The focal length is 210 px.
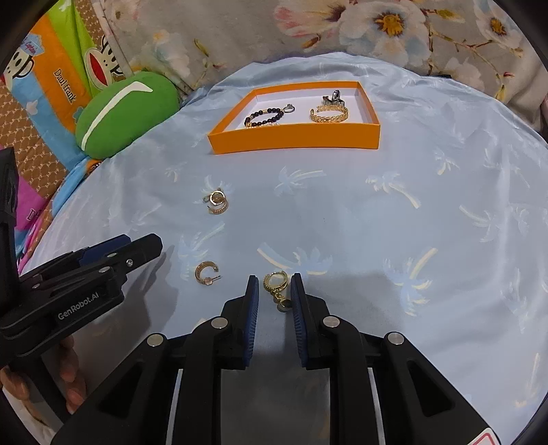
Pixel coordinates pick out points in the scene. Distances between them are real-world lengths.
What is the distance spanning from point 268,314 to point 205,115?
419mm

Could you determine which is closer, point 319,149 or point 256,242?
point 256,242

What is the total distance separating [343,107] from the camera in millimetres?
277

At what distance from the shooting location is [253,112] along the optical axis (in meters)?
0.340

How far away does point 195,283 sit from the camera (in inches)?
5.58

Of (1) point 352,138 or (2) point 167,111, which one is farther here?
(2) point 167,111

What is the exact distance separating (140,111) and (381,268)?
2.127ft

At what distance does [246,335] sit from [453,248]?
0.491 ft

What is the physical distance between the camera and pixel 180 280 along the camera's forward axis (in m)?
0.146

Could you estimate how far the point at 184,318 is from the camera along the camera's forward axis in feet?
0.411

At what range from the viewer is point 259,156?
0.235m

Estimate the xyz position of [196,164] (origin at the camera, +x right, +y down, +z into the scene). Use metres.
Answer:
(-0.105, -0.088, 0.259)

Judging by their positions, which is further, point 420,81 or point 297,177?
point 420,81

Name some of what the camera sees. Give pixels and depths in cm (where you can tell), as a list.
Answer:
- light blue palm-print cloth [411, 223]: 13.8 cm
- dangly gold earring [276, 289]: 12.8 cm
- single C-shaped hoop [206, 273]
- green cushion [125, 115]: 41.4 cm
- dark beaded bracelet [264, 116]
- gold chain bracelet [329, 115]

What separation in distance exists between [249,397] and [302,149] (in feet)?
0.764

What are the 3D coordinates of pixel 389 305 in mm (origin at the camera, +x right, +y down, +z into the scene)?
(66, 44, 106)

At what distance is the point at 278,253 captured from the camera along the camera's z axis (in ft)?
0.478

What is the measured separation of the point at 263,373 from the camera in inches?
3.78
